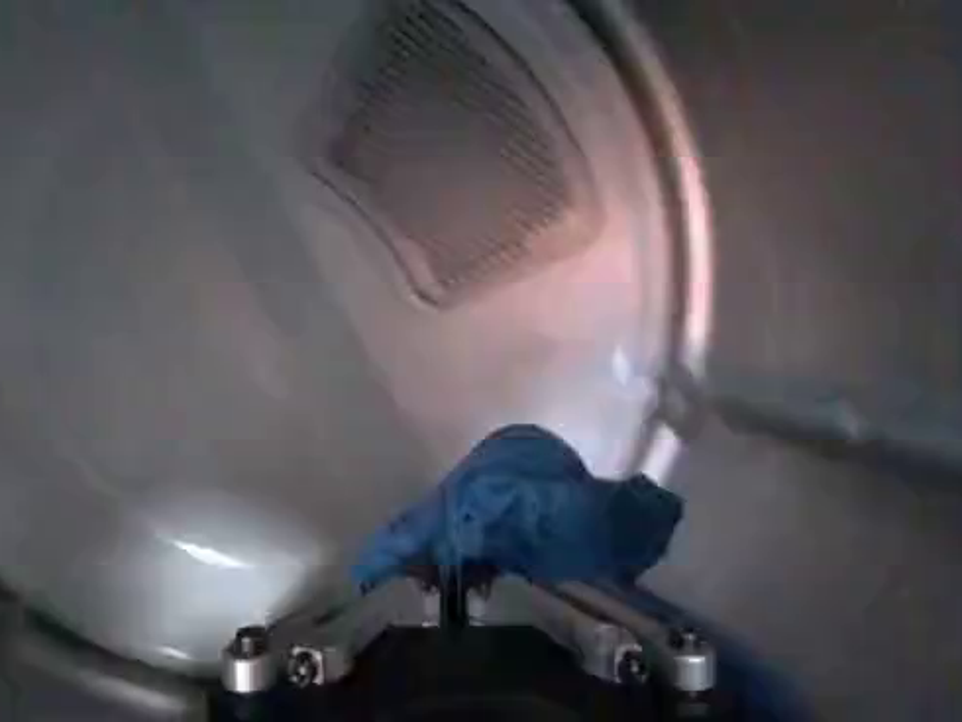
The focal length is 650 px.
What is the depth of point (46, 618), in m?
0.481
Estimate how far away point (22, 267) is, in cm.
46.1
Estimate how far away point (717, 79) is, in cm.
44.5
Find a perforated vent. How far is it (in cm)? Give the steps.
Location: (452, 155)
Endpoints: (357, 38), (539, 264)
Apparent size = sqrt((539 - 357)^2 + (264 - 38)^2) = 290 px
True size ≈ 21.6 cm
Distance = focal length * true size / apparent size = 650 * 21.6 / 290 = 48.4 cm
